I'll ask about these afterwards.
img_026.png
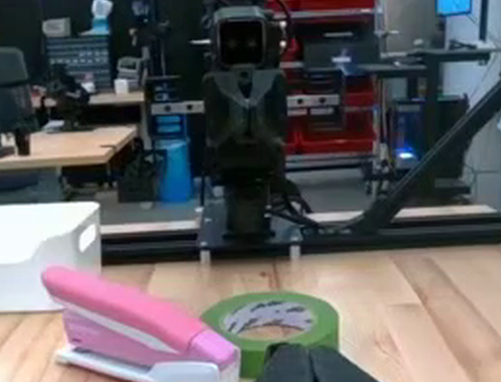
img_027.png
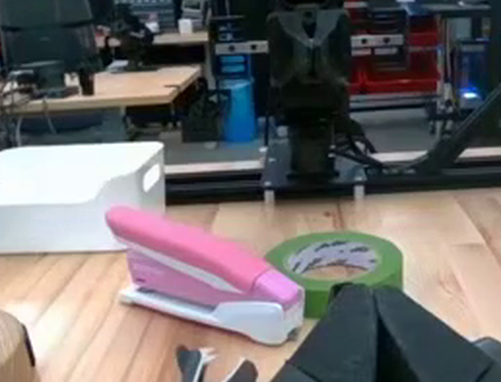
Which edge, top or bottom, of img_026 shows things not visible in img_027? top
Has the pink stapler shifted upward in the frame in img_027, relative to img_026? yes
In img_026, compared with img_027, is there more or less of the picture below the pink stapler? less
